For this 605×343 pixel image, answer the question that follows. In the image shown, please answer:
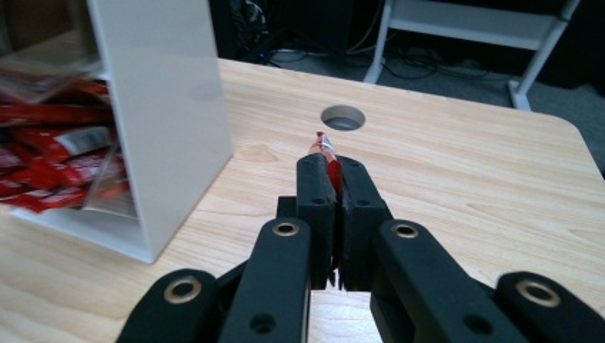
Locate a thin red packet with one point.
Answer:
[326,149]

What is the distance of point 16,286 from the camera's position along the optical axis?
0.207 metres

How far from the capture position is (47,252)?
0.226m

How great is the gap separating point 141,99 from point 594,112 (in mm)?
2071

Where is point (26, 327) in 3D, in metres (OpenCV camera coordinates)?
(-0.168, 0.095, 0.189)

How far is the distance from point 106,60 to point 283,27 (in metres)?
1.864

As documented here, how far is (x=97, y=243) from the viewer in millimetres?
230

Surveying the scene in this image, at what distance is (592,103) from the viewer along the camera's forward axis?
5.195 ft

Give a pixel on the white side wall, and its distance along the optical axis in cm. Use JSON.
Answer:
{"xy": [160, 107], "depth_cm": 18.9}

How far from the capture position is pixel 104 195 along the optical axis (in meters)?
0.172

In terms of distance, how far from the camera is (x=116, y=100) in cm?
15.6

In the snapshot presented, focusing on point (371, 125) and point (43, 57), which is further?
point (371, 125)

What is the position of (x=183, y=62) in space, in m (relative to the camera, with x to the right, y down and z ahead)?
(-0.076, -0.071, 0.199)

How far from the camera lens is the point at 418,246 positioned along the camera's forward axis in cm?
6.7

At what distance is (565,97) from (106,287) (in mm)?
2128

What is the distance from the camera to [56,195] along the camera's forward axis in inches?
5.99

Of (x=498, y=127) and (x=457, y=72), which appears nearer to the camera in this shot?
(x=498, y=127)

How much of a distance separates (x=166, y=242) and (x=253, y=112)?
7.09 inches
